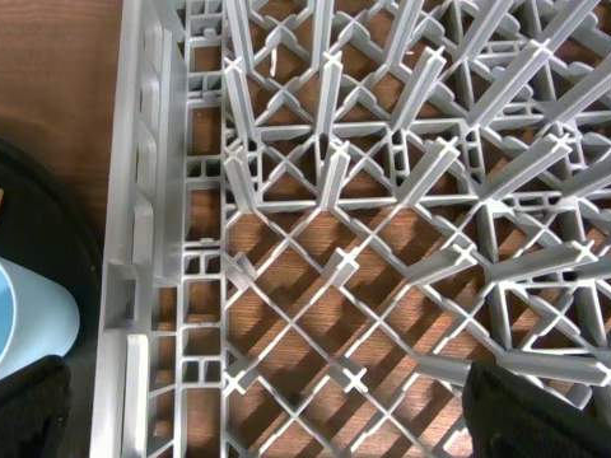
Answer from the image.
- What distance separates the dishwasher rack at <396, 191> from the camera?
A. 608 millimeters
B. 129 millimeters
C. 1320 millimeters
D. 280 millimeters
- D
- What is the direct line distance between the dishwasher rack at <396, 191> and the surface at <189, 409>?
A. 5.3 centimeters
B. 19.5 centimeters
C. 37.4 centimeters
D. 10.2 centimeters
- B
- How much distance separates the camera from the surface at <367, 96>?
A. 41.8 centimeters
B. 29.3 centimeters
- B
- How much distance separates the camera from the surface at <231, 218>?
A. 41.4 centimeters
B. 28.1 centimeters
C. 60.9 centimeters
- B
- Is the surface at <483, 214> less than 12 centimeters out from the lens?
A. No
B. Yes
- A
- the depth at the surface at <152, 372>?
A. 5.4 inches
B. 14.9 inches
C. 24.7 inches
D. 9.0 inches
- D
